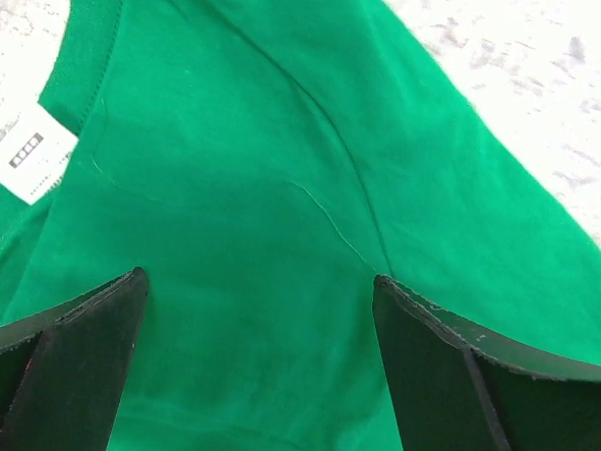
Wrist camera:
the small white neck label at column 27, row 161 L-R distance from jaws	Left: 8.2 cm.
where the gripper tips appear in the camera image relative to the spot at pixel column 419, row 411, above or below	Above.
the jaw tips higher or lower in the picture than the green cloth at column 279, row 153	Lower.
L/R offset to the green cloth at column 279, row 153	Right: 0.7 cm.
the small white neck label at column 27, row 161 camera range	14.1 cm.
